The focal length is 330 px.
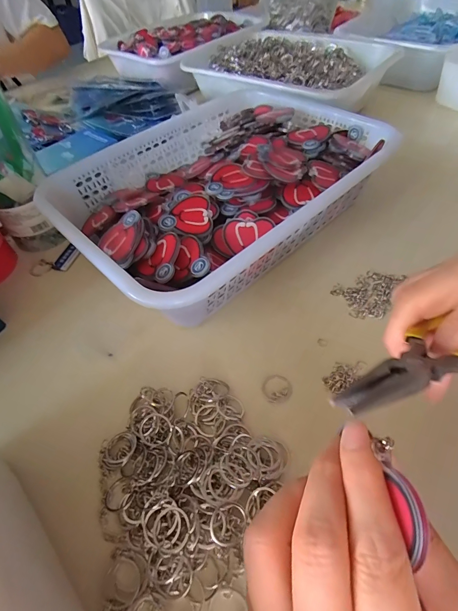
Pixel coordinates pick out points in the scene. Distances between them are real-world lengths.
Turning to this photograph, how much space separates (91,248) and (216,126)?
0.946ft

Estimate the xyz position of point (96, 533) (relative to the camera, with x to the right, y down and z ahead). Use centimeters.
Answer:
(-9.0, 15.5, 22.7)

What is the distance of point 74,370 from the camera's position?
31.0 cm

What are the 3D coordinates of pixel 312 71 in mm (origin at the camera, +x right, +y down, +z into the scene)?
(141, -395, 564)

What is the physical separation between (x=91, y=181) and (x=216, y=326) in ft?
0.795

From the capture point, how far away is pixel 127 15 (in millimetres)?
1339

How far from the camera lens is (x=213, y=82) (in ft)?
1.869

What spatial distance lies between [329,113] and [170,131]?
0.207 metres

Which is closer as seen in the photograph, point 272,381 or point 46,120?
point 272,381

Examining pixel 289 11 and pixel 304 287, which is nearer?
pixel 304 287

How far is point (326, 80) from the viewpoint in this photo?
1.773ft

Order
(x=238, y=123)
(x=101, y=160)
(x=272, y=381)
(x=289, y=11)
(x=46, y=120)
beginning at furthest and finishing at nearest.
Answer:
(x=289, y=11) → (x=46, y=120) → (x=238, y=123) → (x=101, y=160) → (x=272, y=381)

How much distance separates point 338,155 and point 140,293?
28.1cm

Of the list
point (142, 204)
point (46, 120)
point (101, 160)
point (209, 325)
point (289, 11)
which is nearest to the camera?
point (209, 325)

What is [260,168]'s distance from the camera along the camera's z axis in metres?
0.349

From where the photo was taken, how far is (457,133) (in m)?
0.535

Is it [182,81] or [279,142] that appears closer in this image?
[279,142]

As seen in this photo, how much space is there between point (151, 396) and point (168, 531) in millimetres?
97

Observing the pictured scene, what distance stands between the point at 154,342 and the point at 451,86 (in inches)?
24.90

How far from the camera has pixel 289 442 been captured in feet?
0.842

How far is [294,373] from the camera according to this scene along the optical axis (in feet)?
0.959

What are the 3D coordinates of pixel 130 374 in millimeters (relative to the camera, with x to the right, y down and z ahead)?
(-90, 64, 305)

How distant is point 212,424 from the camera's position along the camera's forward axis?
26.7cm
